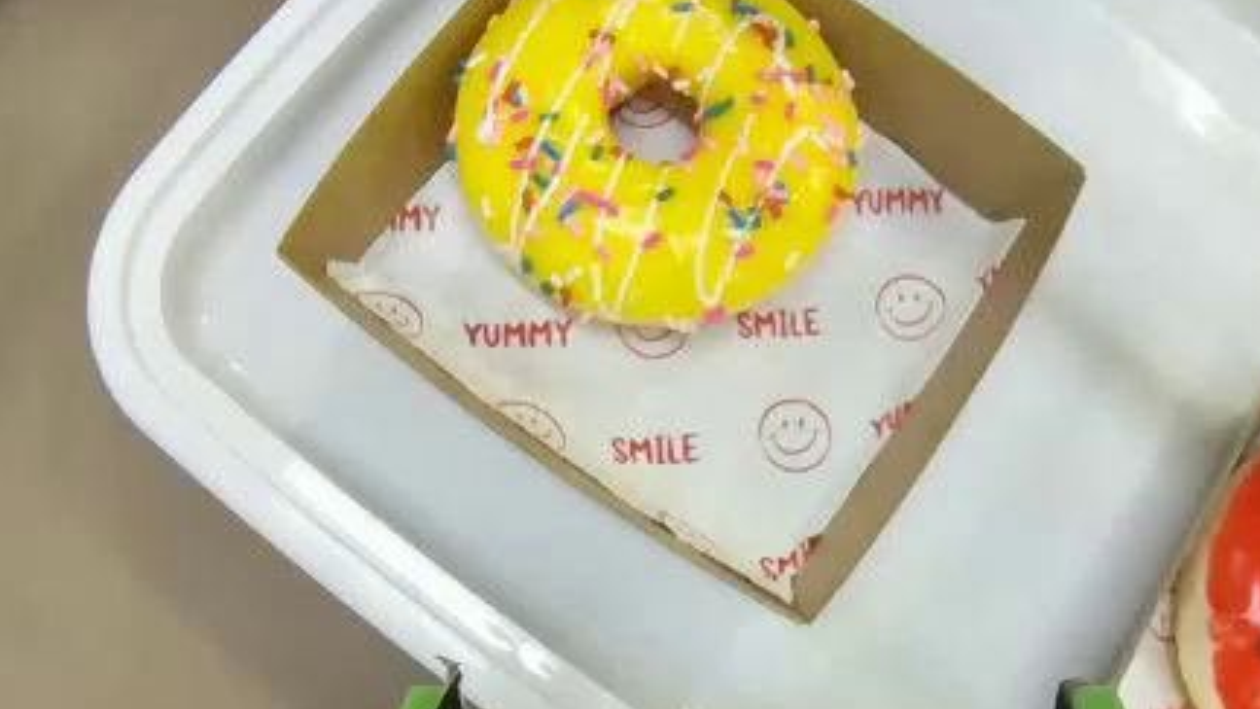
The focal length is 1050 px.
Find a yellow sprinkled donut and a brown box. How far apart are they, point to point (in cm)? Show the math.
Yellow sprinkled donut: pixel (637, 240), depth ~ 22.1 cm
Brown box: pixel (949, 124), depth ~ 25.1 cm
Difference across the image ~ 8.2 cm
Depth difference = 25.1 - 22.1 = 3.0 cm
Distance = sqrt(difference across the image**2 + depth difference**2) = sqrt(8.2**2 + 3.0**2) = 8.7 cm
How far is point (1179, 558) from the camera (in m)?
0.24
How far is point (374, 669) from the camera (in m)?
0.24
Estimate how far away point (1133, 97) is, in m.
0.28
